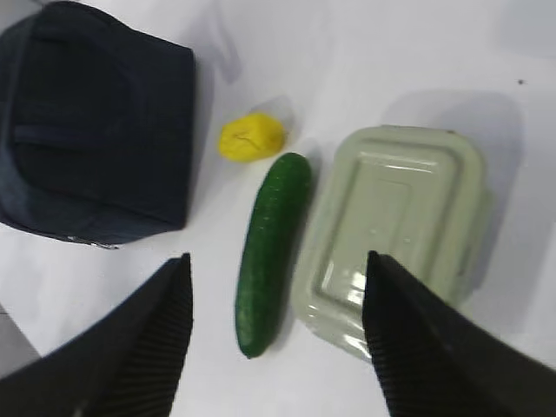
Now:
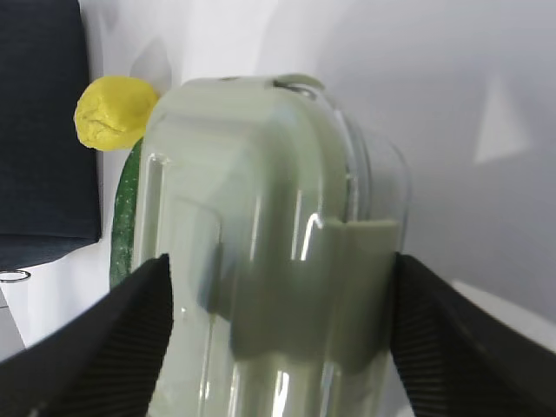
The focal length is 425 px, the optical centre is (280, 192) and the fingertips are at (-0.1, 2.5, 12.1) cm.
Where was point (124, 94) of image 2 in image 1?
[269, 126]
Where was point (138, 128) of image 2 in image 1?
[271, 149]
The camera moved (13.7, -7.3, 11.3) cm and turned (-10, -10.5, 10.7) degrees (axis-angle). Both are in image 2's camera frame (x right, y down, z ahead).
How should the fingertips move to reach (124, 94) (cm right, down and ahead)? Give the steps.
Match in image 1: (269, 126)
Lens distortion: small
Corrected for the turn = (269, 126) rotated by (10, 10.5, -10.7) degrees = (328, 42)
Disparity in x = 328 - 124 = 204 px
Pixels from centre = 328 - 280 = 48 px
Depth = (focal length * move right - pixels from centre * move ahead) / disparity = (425 * 13.7 - 48 * 11.3) / 204 = (5822.5 - 542.4) / 204 = 5280.1 / 204 = 25.9 cm
Right of the camera = (x - centre x) * depth / focal length = (124 - 280) * 25.9 / 425 = -9.5 cm
Down from the camera = (y - centre y) * depth / focal length = (94 - 192) * 25.9 / 425 = -6.0 cm
From the fingertips = (right, down, depth) - fingertips = (-9.5, -6.0, 25.9) - (-0.1, 2.5, 12.1) = (-9.4, -8.5, 13.8) cm
If I closed now, would that point be between the fingertips? no
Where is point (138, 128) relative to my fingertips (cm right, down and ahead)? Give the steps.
Match in image 1: (271, 149)
Lens distortion: small
Corrected for the turn = (271, 149) rotated by (10, 10.5, -10.7) degrees = (335, 66)
Disparity in x = 335 - 138 = 197 px
Pixels from centre = 335 - 280 = 55 px
Depth = (focal length * move right - pixels from centre * move ahead) / disparity = (425 * 13.7 - 55 * 11.3) / 197 = (5822.5 - 621.5) / 197 = 5201 / 197 = 26.4 cm
Right of the camera = (x - centre x) * depth / focal length = (138 - 280) * 26.4 / 425 = -8.8 cm
Down from the camera = (y - centre y) * depth / focal length = (128 - 192) * 26.4 / 425 = -4.0 cm
From the fingertips = (right, down, depth) - fingertips = (-8.8, -4.0, 26.4) - (-0.1, 2.5, 12.1) = (-8.7, -6.5, 14.3) cm
If I closed now, would that point be between the fingertips? no
